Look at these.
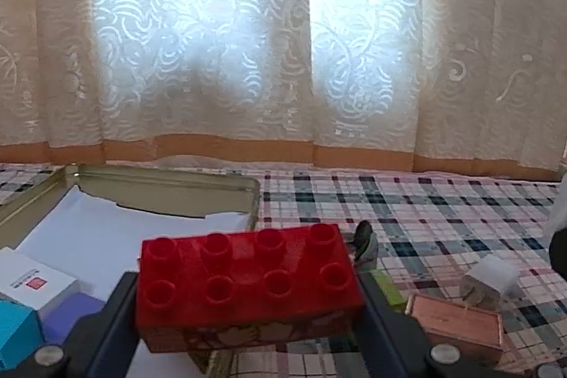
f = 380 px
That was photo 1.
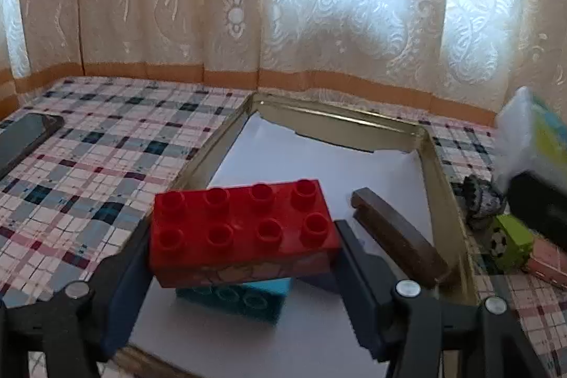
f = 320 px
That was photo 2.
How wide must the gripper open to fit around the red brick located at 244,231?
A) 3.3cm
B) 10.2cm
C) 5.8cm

A

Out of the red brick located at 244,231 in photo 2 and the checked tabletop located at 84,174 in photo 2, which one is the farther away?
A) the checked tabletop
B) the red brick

A

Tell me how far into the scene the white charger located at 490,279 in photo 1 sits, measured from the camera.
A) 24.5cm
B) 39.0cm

A

